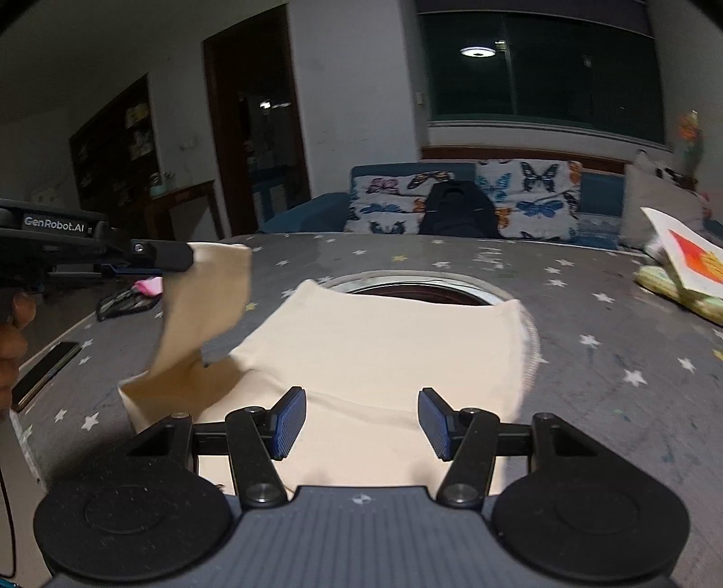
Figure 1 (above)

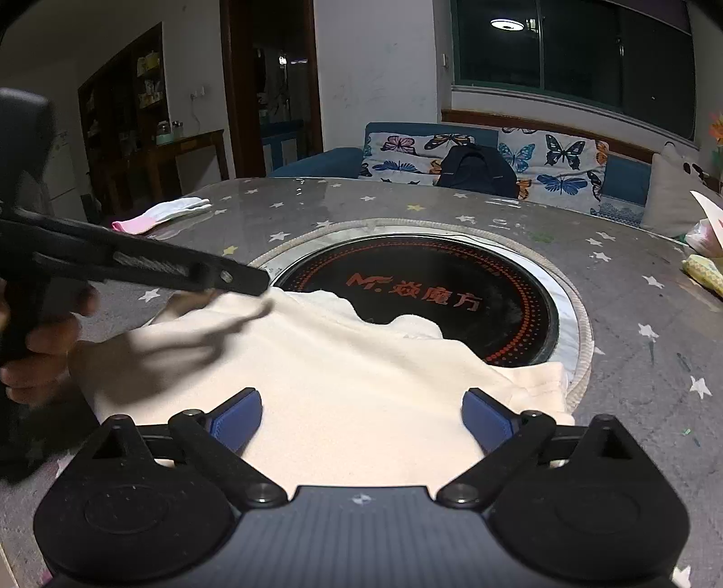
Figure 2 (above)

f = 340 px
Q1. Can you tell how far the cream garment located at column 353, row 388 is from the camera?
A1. 16.7 cm

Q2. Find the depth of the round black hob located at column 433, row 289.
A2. 27.3 cm

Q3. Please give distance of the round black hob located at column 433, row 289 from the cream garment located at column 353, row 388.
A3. 13.7 cm

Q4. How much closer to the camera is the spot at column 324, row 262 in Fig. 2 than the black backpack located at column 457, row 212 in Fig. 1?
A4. 118.5 cm

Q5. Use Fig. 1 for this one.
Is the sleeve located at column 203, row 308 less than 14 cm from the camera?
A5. No

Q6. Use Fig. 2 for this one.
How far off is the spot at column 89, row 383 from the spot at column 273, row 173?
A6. 142.2 cm

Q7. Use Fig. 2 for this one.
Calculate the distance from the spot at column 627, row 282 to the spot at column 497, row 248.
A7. 15.1 cm

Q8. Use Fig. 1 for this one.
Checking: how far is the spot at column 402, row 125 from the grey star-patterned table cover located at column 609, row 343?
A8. 199.8 cm

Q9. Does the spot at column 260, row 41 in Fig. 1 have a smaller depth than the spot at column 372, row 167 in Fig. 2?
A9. No

